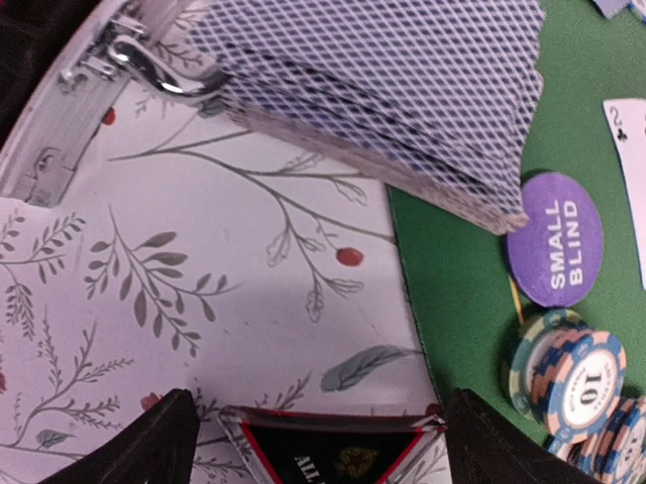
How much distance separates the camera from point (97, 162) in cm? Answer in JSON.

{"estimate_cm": 10.0}

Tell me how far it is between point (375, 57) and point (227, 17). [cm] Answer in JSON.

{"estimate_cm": 4.5}

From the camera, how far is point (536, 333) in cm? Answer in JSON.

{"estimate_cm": 9.2}

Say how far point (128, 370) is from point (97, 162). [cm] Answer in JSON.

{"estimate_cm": 7.1}

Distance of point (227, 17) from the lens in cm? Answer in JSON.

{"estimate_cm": 8.5}

